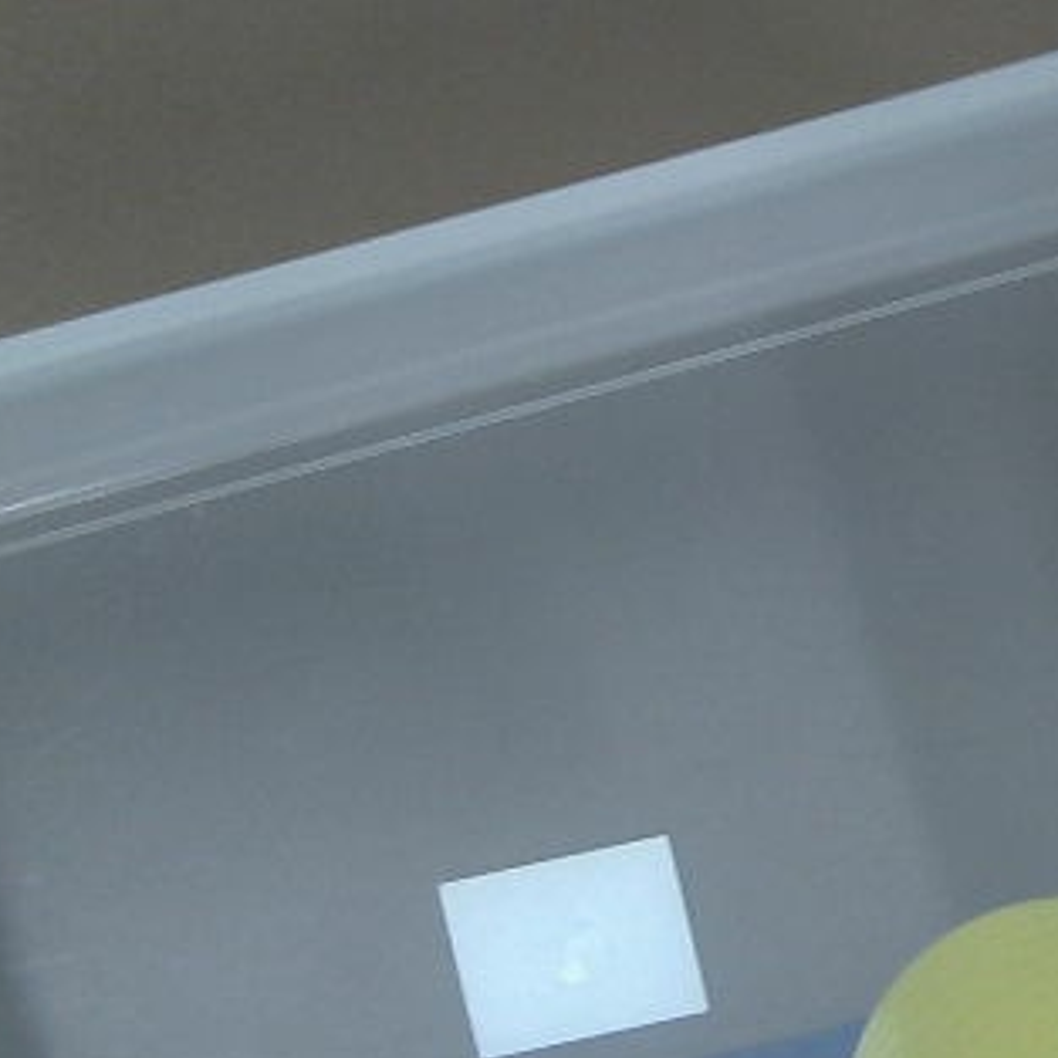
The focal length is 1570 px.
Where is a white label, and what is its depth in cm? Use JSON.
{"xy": [566, 951], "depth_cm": 30.3}
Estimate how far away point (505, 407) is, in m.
0.301
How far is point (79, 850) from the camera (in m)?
0.303
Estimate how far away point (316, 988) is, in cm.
30.3
